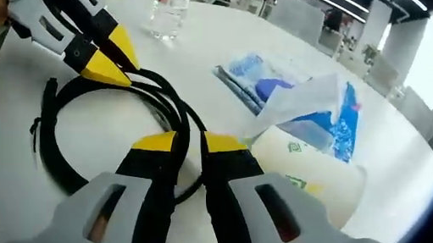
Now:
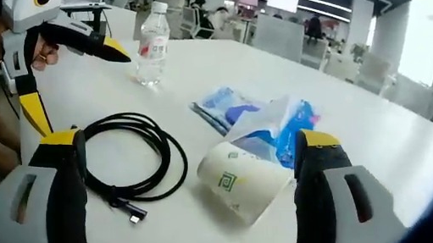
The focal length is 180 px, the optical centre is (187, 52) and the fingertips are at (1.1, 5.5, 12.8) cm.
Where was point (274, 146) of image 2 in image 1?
[333, 134]
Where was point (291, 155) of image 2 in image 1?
[347, 147]
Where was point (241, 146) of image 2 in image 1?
[289, 132]
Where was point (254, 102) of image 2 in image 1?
[286, 77]
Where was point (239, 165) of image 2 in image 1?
[306, 164]
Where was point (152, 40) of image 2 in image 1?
out of view
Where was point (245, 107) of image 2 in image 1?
[276, 82]
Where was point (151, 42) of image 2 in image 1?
out of view
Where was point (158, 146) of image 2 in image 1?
[172, 122]
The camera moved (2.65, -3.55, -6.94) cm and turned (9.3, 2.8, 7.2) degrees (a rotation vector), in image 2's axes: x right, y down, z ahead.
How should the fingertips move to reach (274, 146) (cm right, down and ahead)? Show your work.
In image 1: (333, 134)
Lens distortion: too large to triangulate
Depth ≈ 16.5 cm
Right of the camera ≈ 9.8 cm
Down from the camera ≈ 10.5 cm
Offset = (right, down, depth) - fingertips = (9.8, 10.5, 16.5) - (1.1, 5.5, 12.8) = (8.7, 5.0, 3.7) cm
Would the fingertips close on that exact spot? no
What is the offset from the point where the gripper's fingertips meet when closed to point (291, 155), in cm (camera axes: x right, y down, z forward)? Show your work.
In image 1: (347, 147)
Lens distortion: too large to triangulate
Depth ≈ 17.3 cm
Right of the camera ≈ 13.1 cm
Down from the camera ≈ 13.0 cm
Offset = (right, down, depth) - fingertips = (13.1, 13.0, 17.3) - (1.1, 5.5, 12.8) = (12.0, 7.5, 4.5) cm
Would the fingertips close on that exact spot? no
